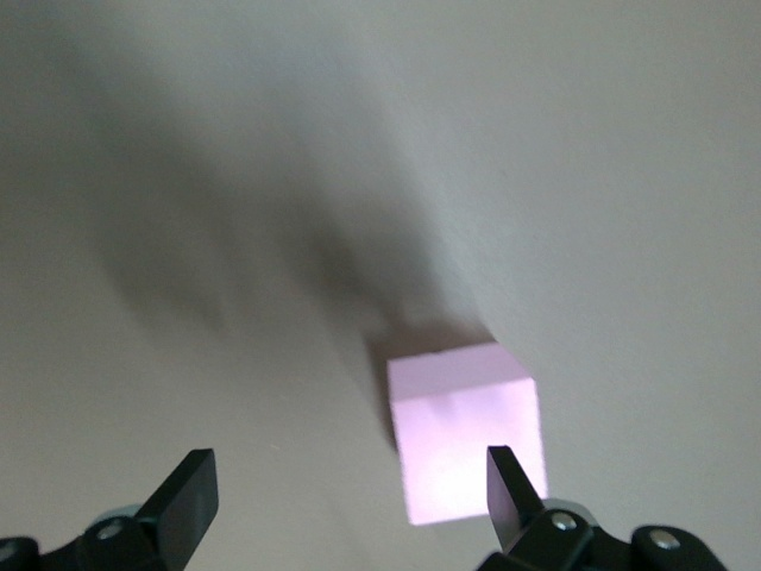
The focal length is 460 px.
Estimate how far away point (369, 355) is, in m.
0.25
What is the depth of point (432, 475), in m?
0.20
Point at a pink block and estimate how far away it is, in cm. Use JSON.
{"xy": [460, 401], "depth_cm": 19.7}
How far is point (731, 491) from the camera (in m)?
0.27
